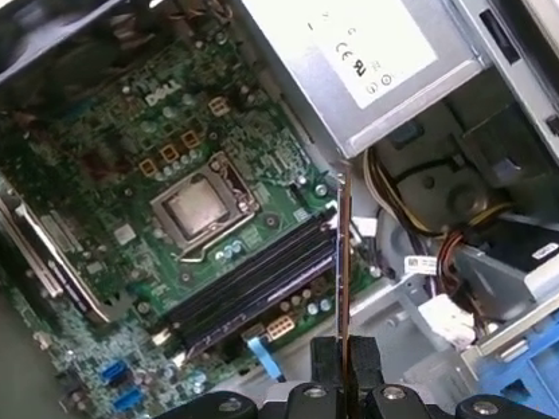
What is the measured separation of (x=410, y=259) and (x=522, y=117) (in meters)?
0.154

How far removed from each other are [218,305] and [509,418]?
302 millimetres

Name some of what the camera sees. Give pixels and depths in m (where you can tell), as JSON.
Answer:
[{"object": "ram", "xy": [343, 258]}, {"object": "long black sockets", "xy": [250, 282], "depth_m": 0.389}]

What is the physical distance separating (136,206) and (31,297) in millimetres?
102

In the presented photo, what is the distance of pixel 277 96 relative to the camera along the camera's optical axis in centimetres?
39.0

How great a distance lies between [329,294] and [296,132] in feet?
0.401

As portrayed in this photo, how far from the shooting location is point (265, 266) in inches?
15.25

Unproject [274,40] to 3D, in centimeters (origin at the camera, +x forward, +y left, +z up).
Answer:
(24.1, 0.2, 7.7)

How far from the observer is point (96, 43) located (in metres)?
0.276

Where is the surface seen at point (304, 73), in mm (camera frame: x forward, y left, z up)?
(242, -11, 63)

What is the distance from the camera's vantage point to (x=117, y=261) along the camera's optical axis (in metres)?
0.382

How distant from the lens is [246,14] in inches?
10.25

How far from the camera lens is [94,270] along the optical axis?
34.6 cm

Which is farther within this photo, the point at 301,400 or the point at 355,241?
the point at 355,241

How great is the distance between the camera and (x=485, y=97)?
0.270 metres

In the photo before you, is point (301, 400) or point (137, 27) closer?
point (301, 400)

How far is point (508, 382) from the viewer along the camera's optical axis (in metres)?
0.238

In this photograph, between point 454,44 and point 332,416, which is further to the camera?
point 454,44
